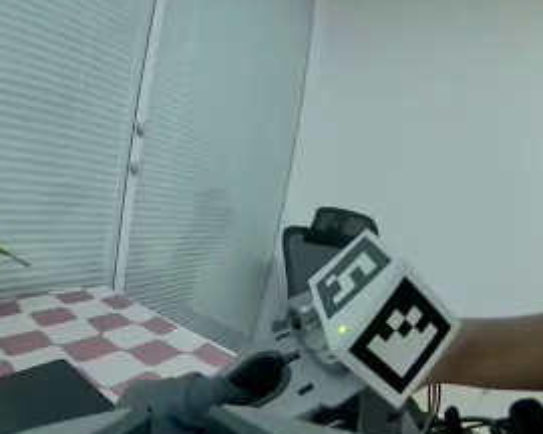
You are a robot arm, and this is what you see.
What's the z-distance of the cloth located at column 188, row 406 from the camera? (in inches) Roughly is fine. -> about 7 inches
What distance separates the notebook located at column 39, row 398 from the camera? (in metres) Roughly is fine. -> about 0.24 metres
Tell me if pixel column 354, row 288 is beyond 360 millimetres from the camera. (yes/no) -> no
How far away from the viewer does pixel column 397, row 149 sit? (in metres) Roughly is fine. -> about 1.66 metres
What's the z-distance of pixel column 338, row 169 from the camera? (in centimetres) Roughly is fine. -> about 172 centimetres
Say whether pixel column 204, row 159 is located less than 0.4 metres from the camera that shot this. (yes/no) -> no
